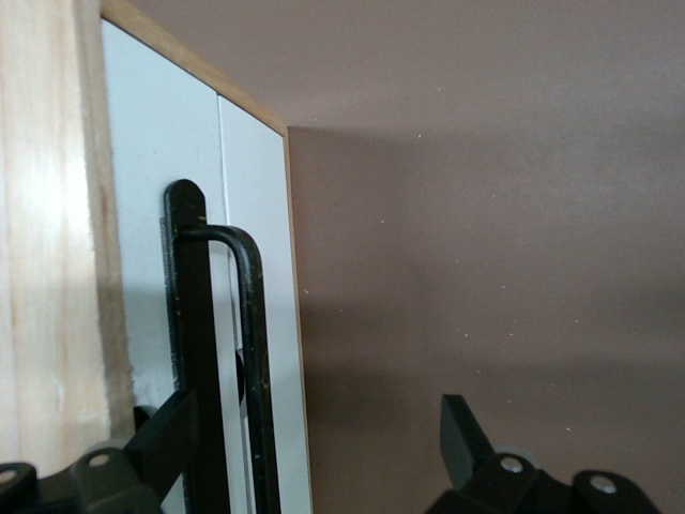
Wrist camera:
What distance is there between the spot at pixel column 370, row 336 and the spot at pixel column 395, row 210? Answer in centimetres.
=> 10.2cm
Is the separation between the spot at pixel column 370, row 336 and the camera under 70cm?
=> yes
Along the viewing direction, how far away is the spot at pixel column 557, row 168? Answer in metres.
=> 0.297m
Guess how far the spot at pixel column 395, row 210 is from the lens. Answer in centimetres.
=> 32.4cm
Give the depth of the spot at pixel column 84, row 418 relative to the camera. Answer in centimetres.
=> 13.7cm
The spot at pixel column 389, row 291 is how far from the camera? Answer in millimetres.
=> 328mm
